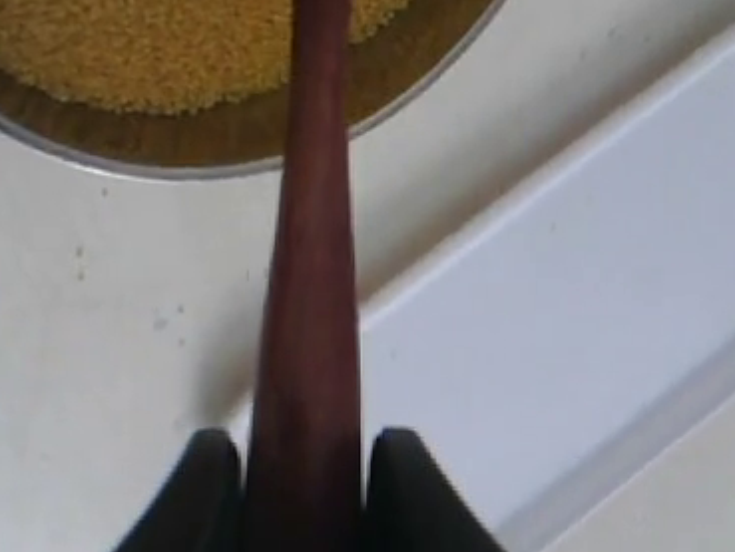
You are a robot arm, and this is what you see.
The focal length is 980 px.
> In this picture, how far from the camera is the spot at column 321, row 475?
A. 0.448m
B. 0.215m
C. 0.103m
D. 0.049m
C. 0.103m
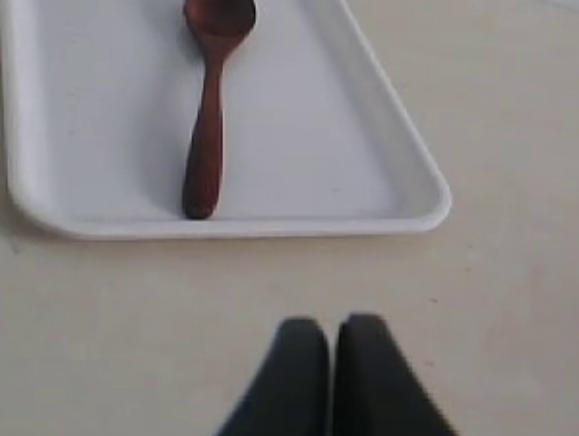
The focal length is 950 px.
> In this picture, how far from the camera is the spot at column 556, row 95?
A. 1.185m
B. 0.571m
B. 0.571m
